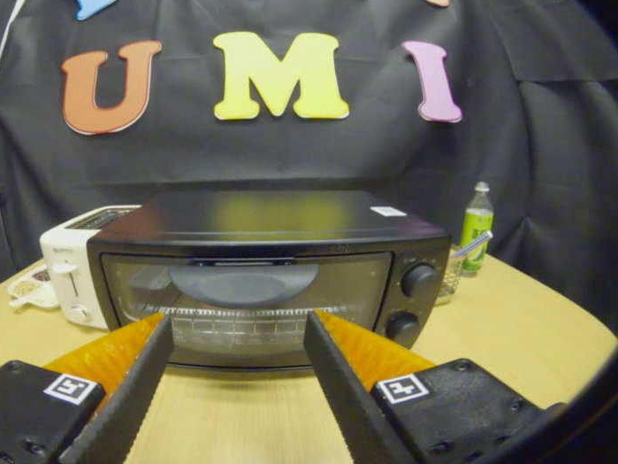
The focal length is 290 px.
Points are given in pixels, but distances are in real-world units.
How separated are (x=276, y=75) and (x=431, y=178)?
54.1 cm

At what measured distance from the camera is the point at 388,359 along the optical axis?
10.5cm

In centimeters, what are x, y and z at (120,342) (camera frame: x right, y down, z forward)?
(-8.0, 5.9, 10.0)

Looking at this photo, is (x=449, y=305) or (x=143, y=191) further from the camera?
(x=143, y=191)

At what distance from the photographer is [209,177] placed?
66.3 cm

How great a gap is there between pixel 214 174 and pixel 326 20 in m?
0.640

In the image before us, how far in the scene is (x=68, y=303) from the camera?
0.925 feet

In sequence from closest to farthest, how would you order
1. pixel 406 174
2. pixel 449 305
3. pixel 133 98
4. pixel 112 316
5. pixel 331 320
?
pixel 331 320, pixel 112 316, pixel 449 305, pixel 133 98, pixel 406 174

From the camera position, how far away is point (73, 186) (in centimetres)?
58.4

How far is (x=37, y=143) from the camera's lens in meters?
0.515

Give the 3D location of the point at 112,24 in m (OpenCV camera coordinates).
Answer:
(-0.545, -0.731, 0.496)

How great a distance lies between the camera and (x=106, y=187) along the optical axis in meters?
0.611

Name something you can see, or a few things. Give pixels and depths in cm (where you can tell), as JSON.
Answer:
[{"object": "light wooden desk", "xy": [518, 344]}, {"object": "green-labelled bottle", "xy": [476, 224], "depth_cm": 49.8}, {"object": "dark curved handle", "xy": [244, 283]}, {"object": "white pop-up toaster", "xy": [71, 264]}, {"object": "small clear container", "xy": [451, 268]}, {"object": "small white dish", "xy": [32, 290], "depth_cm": 33.6}]

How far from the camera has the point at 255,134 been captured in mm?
667

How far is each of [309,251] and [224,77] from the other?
2.148 ft

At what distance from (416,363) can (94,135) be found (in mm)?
844

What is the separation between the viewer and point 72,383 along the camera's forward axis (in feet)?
0.178

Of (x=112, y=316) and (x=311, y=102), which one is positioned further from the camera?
(x=311, y=102)
